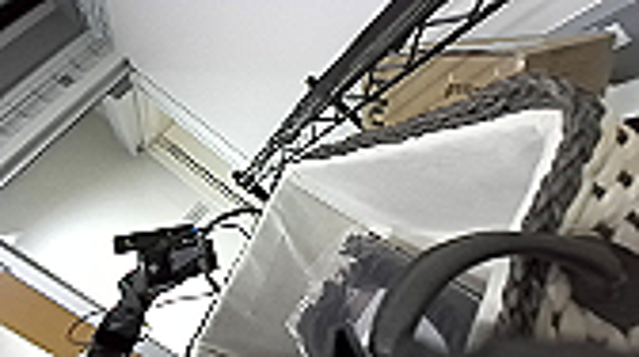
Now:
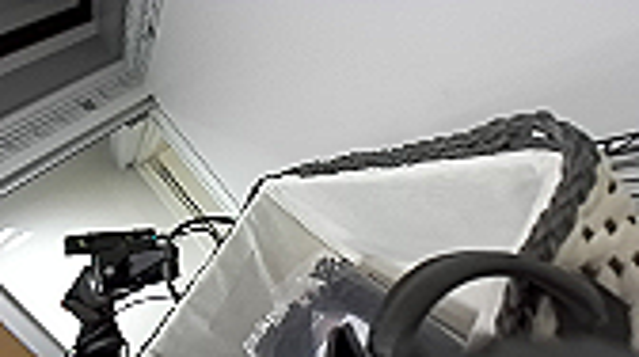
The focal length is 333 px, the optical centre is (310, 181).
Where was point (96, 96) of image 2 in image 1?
[72, 70]
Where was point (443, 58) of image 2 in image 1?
out of view
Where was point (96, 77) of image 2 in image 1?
[67, 52]
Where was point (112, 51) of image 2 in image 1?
[75, 24]
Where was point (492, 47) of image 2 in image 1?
out of view
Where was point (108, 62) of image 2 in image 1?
[75, 36]
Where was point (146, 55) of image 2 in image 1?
[103, 13]
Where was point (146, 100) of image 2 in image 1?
[122, 66]
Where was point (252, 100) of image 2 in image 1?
[202, 16]
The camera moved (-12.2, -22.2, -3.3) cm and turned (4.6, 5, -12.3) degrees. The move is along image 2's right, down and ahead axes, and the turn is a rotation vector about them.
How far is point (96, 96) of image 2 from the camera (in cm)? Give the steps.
Same point in image 1: (72, 70)
Lens distortion: small
With the camera's turn undone = (72, 70) rotated by (-4.6, -5, 12.3) degrees = (62, 40)
Parallax in y = 40 - 96 = -56 px
Pixels from centre = 40 - 181 = -141 px
Depth = (focal length * move down - pixels from centre * move ahead) / parallax = (333 * (-22.2) - (-141) * (-3.3)) / (-56) = (-7392.6 - 465.3) / (-56) = -7857.9 / (-56) = 140.3 cm
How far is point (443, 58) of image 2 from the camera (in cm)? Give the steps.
Same point in image 1: out of view, so can't triangulate
Depth by eye: about 54.0 cm
